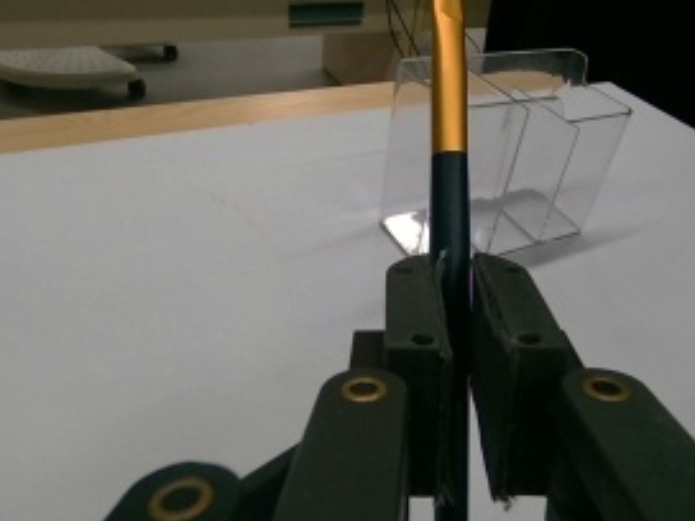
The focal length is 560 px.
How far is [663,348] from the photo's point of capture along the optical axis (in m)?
0.275

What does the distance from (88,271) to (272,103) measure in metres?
0.273

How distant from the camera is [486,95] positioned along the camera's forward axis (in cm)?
31.1

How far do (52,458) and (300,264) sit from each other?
147 mm

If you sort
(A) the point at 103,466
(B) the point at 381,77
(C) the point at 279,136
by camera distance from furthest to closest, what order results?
1. (B) the point at 381,77
2. (C) the point at 279,136
3. (A) the point at 103,466

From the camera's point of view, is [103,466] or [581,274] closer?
[103,466]

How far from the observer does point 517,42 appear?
1.390m

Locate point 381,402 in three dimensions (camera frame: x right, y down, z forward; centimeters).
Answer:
(0.4, 1.8, 6.8)

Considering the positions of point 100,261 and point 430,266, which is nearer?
point 430,266

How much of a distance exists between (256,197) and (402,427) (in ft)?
1.010

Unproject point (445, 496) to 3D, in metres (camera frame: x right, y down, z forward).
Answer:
(0.016, 0.038, 0.086)

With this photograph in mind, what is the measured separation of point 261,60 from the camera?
2.122 m

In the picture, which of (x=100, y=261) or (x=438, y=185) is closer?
(x=438, y=185)

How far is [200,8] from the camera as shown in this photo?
4.471 ft

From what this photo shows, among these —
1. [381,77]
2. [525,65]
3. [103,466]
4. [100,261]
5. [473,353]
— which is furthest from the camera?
[381,77]

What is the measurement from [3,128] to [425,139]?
0.339 meters

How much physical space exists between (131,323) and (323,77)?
190.9 centimetres

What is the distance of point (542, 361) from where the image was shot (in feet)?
0.240

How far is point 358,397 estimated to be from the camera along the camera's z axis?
7.0 centimetres

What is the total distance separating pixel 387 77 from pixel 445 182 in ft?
5.651

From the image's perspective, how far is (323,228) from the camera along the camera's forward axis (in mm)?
338

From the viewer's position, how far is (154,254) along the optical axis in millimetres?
310

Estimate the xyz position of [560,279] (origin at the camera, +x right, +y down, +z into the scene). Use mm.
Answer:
(125, 11, 315)
